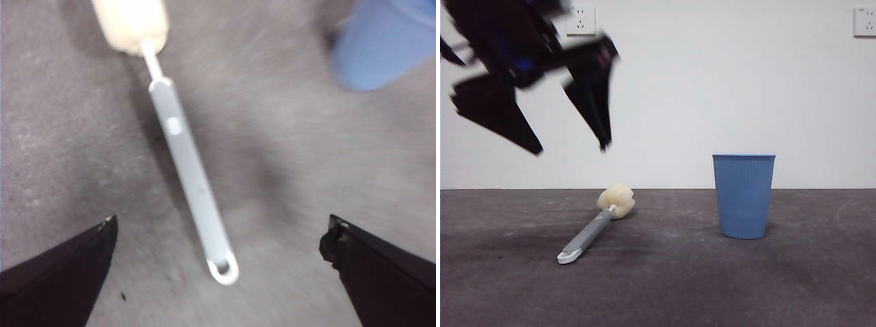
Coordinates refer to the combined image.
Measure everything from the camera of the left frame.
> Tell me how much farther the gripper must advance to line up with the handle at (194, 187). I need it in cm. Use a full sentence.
Looking down the gripper's axis, the fingertips are behind the handle at (194, 187) by 11.3 centimetres.
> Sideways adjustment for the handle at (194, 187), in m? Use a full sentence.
Measured left/right from the fingertips, the handle at (194, 187) sits 0.023 metres left.
